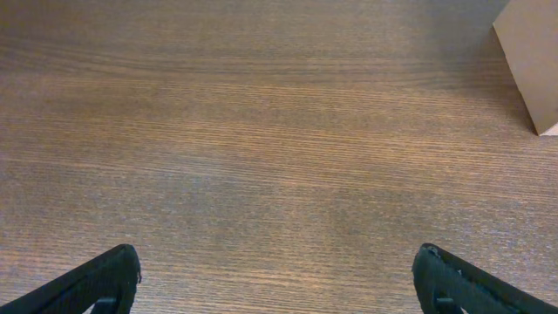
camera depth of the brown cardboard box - 23.4 centimetres
